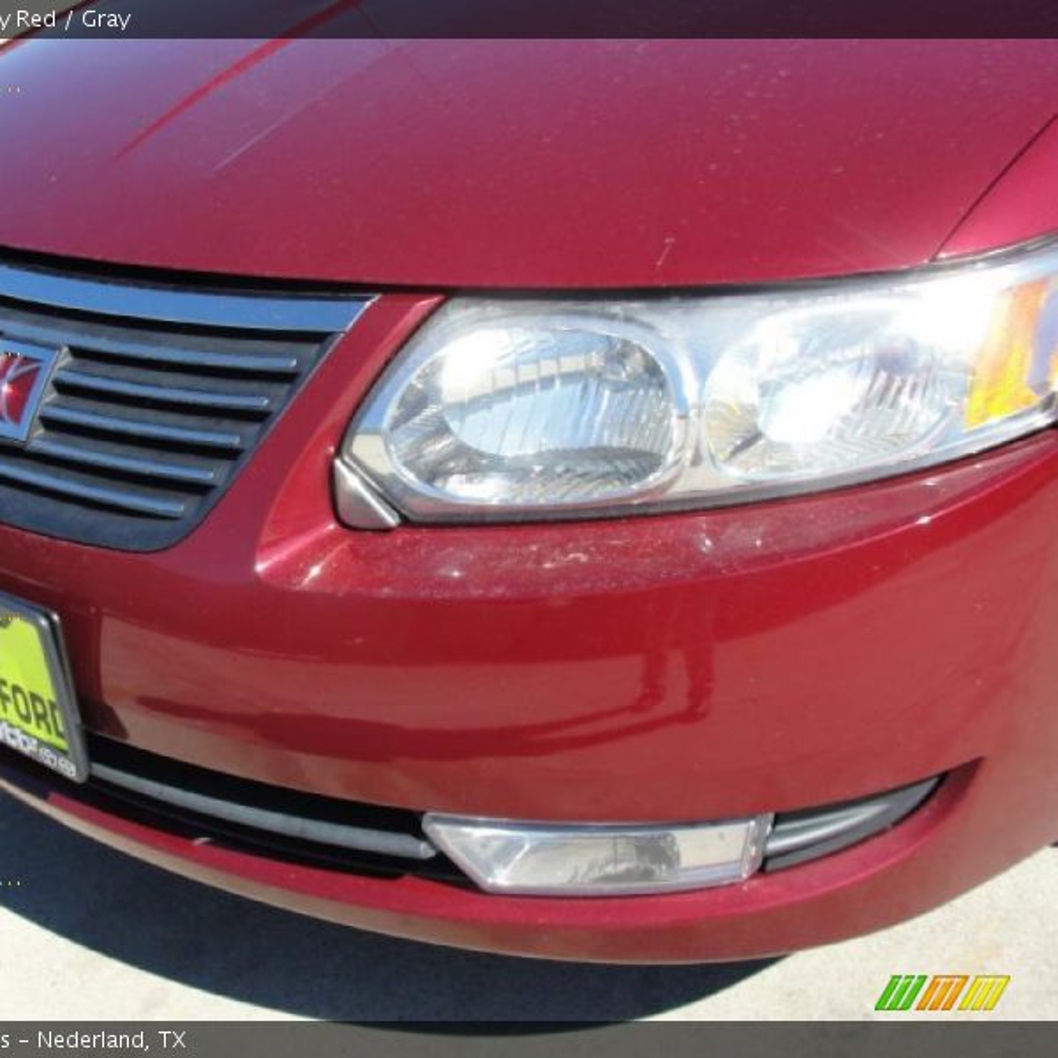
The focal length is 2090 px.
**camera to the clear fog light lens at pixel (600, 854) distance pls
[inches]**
62.7 in

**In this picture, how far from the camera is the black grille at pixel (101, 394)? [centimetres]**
168.9 cm

